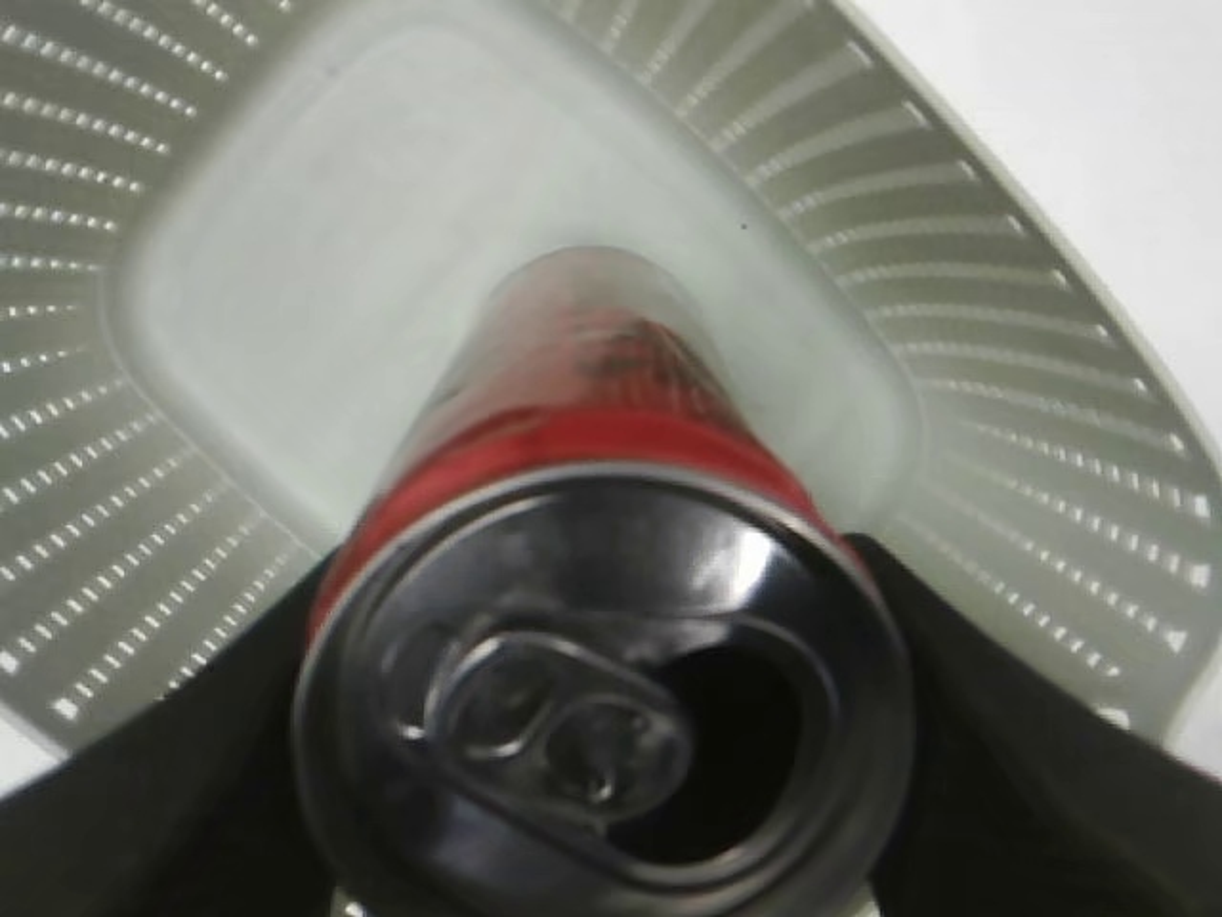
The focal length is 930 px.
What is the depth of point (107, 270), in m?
0.20
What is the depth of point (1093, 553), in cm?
17.4
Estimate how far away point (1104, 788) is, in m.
0.07
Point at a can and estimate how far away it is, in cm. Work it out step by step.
Location: (604, 677)
Edge pixels: (328, 580), (870, 584)
Size in pixels = √((870 − 328)² + (584 − 580)²) = 542 px
Actual size ≈ 4.8 cm
Depth = focal length × actual size / size in pixels = 930 × 4.8 / 542 = 8.2 cm
